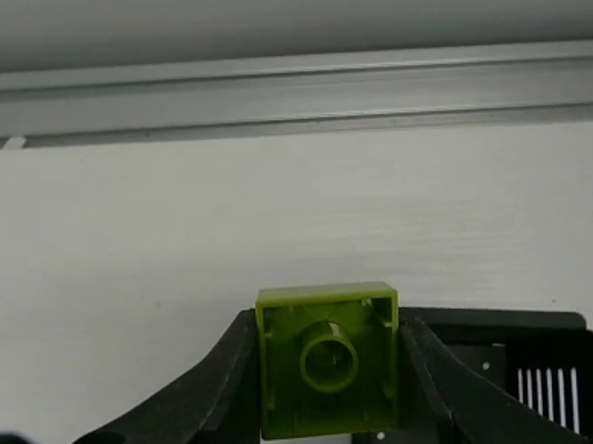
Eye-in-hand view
Given point <304, 329> and point <469, 206>, return the one closer to the camera.
Answer:
Point <304, 329>
Tell me the distance from the viewpoint to point <321, 172>. In inches, please.
Answer:
About 12.4 inches
What distance separates point <581, 380> from the camera in inches?
Answer:
About 7.3 inches
What is the distance between the camera and point <275, 234> in inches?
Answer:
About 12.2 inches
